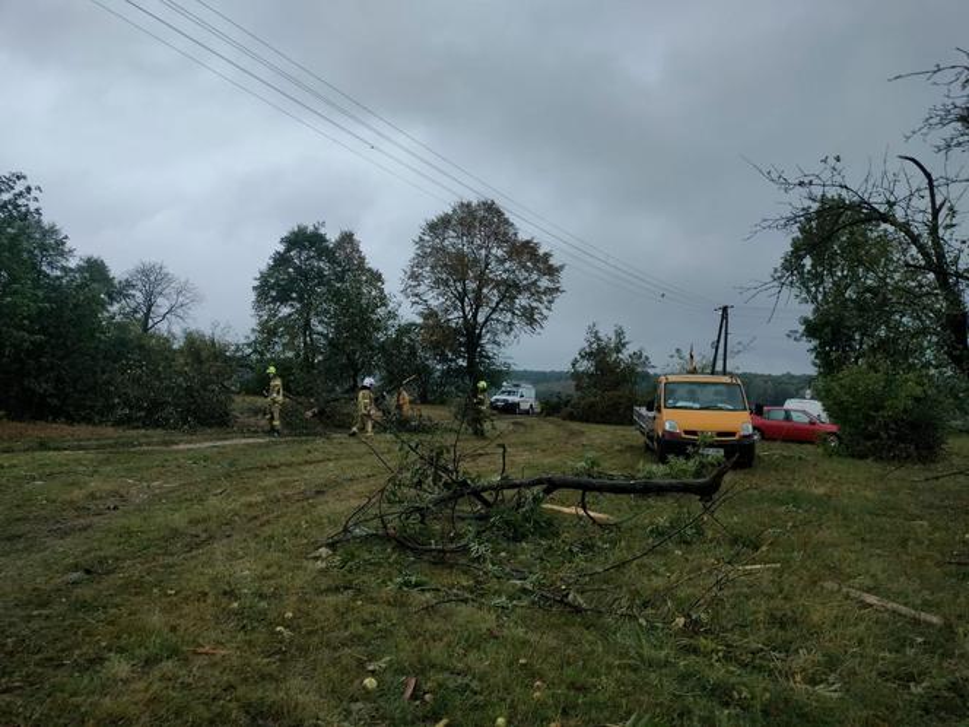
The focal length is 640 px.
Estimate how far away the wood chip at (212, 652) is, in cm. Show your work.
Edges: (192, 650), (227, 653)
Physical span ≈ 21.3 cm
Span in the image = √((227 - 192)² + (653 - 650)²) = 35 px
Depth = focal length × physical span / span in the image = 640 × 21.3 / 35 = 389.5 cm
